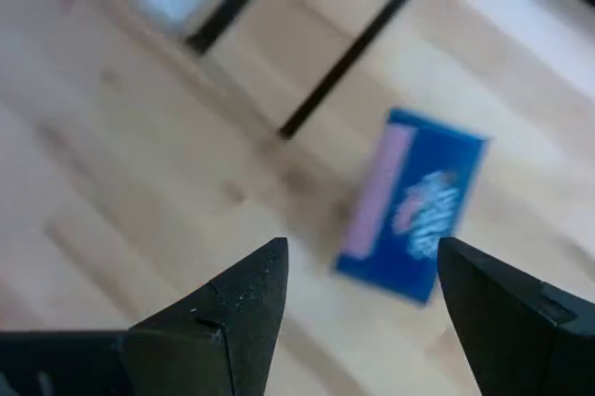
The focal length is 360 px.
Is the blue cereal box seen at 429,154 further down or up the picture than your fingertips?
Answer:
up
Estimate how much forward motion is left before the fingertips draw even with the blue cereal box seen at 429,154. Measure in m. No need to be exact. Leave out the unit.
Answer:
0.04
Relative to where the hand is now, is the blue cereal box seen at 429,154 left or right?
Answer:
right
